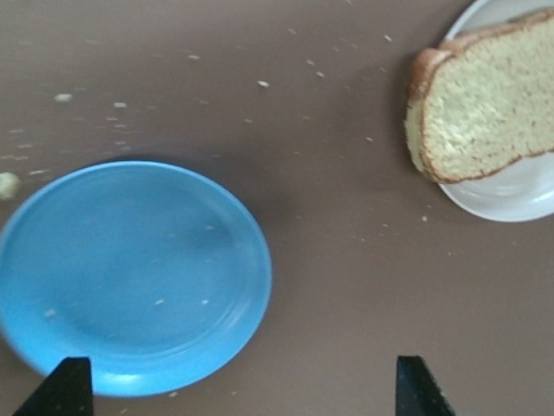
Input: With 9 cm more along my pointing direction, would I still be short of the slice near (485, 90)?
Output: Yes.
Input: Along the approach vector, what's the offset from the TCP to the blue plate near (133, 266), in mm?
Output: About 228 mm, forward only.
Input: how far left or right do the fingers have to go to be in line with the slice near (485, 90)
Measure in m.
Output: Something like 0.157 m right.
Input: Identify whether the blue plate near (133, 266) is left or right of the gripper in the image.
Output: Pretty sure it's left.
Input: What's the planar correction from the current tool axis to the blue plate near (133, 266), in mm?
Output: Go 101 mm left and 29 mm down.
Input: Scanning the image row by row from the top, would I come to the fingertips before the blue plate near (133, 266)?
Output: No.
